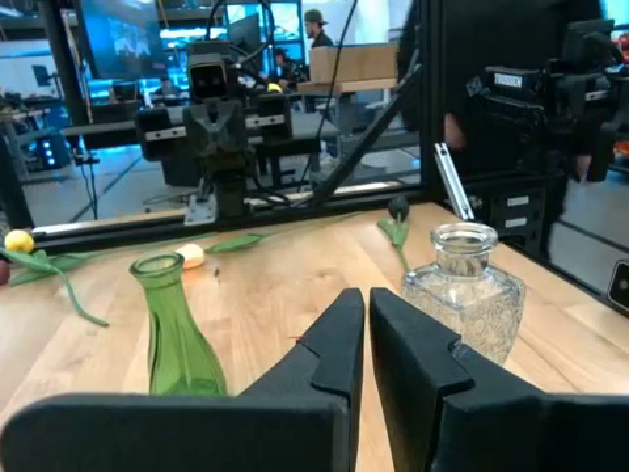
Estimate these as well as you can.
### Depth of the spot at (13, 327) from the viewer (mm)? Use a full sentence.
The estimated depth of the spot at (13, 327) from the camera is 484mm.

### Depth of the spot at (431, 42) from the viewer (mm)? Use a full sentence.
The estimated depth of the spot at (431, 42) from the camera is 680mm.

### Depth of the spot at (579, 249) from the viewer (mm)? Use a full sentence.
The estimated depth of the spot at (579, 249) from the camera is 2743mm.

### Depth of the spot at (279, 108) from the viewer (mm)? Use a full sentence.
The estimated depth of the spot at (279, 108) from the camera is 546mm.

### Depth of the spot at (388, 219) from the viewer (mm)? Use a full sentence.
The estimated depth of the spot at (388, 219) from the camera is 713mm.

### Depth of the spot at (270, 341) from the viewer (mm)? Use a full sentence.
The estimated depth of the spot at (270, 341) from the camera is 415mm.

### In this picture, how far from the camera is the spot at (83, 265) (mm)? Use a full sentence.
The distance from the camera to the spot at (83, 265) comes out to 640mm.

